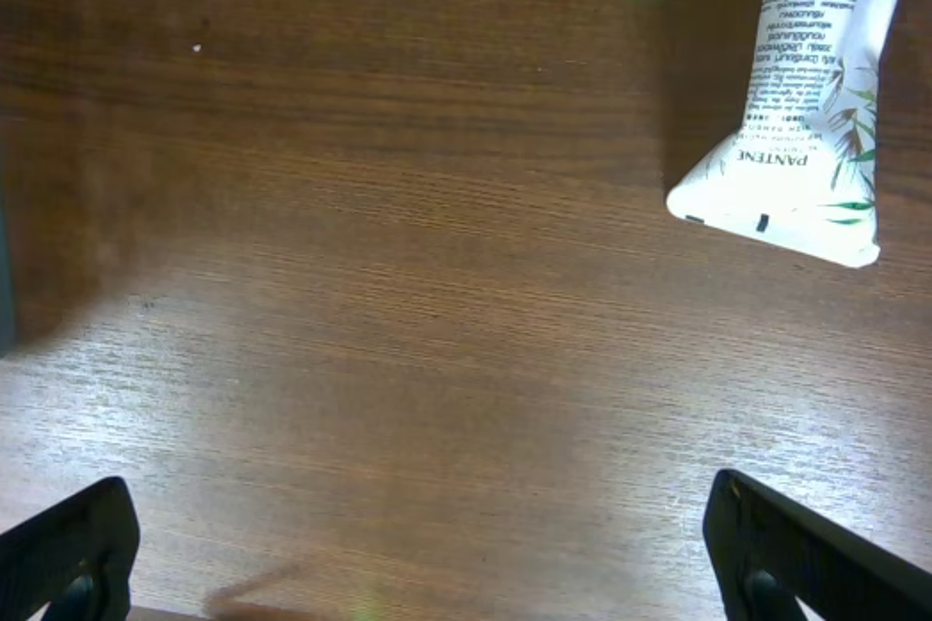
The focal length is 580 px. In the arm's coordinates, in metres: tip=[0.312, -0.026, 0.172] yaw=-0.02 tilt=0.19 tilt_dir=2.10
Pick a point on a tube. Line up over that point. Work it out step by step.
Tube: pixel (781, 185)
Where the gripper would land: (462, 260)
Offset right in the image ≈ 0.114 m
Offset up in the image ≈ 0.041 m
Image right, in the arm's axes = (cos(yaw), sin(yaw)) = (cos(-0.02), sin(-0.02)) = (1.000, -0.020)
Image up, in the arm's axes = (-sin(yaw), cos(yaw)) = (0.020, 1.000)
Move = offset right × image right + offset up × image up = 0.114 × (1.000, -0.020) + 0.041 × (0.020, 1.000) = (0.115, 0.039) m
Goal = tip + move = (0.312, -0.026) + (0.115, 0.039) = (0.427, 0.013) m
Length of the move = √(0.115² + 0.039²) = 0.121 m
Lined up before moving (within 0.02 m)? 0.121 ≥ 0.02, so no
